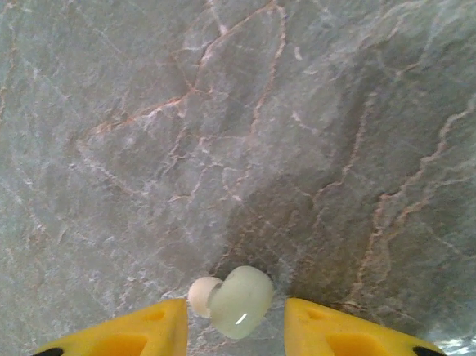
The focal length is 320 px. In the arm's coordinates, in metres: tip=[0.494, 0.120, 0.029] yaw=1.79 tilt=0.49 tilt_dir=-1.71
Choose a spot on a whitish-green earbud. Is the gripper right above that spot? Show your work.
Whitish-green earbud: at (235, 304)
Going straight down, the gripper lands at: (236, 313)
Error right in the image: about 0.002 m
Error up in the image: about 0.007 m
Image right, in the arm's axes = (cos(yaw), sin(yaw)) = (cos(1.79), sin(1.79)) = (-0.217, 0.976)
Image up, in the arm's axes = (-sin(yaw), cos(yaw)) = (-0.976, -0.217)
Move = error right * image right + error up * image up = 0.002 * (-0.217, 0.976) + 0.007 * (-0.976, -0.217) = (-0.007, 0.000) m
Goal = tip + move = (0.494, 0.120) + (-0.007, 0.000) = (0.487, 0.120) m
Distance to move = sqrt((-0.007)^2 + 0.000^2) = 0.007 m
Lined up (within 0.02 m)? 0.007 < 0.02, so yes
